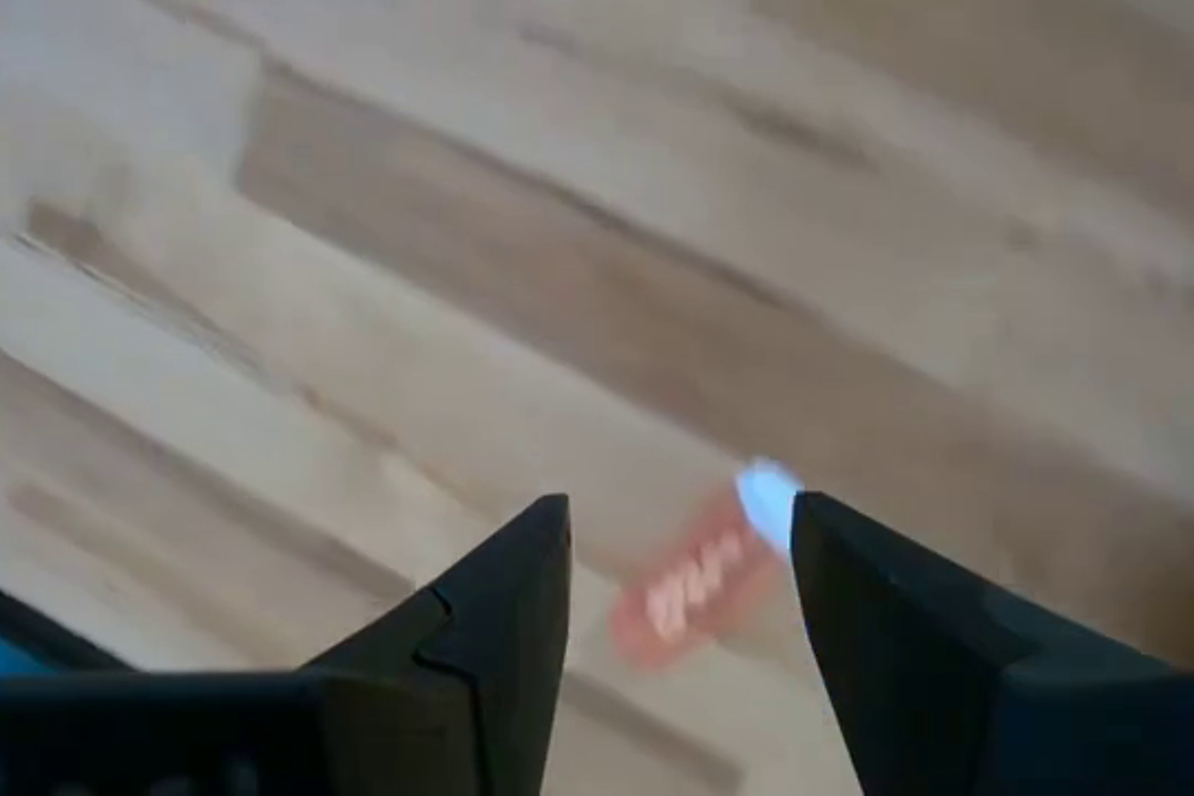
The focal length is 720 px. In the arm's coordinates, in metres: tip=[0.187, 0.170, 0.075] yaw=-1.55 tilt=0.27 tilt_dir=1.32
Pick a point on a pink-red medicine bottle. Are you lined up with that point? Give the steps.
Pink-red medicine bottle: at (695, 584)
Spot straight below the gripper: (749, 376)
Offset right in the image ≈ -0.012 m
Offset up in the image ≈ -0.064 m
Image right, in the arm's axes = (cos(yaw), sin(yaw)) = (cos(-1.55), sin(-1.55)) = (0.021, -1.000)
Image up, in the arm's axes = (-sin(yaw), cos(yaw)) = (1.000, 0.021)
Move = offset right × image right + offset up × image up = -0.012 × (0.021, -1.000) + (-0.064) × (1.000, 0.021) = (-0.064, 0.011) m
New position = tip + move = (0.187, 0.170) + (-0.064, 0.011) = (0.123, 0.181) m
Length of the move = √((-0.064)² + 0.011²) = 0.065 m
Lined up (within 0.02 m)? 0.065 ≥ 0.02, so no
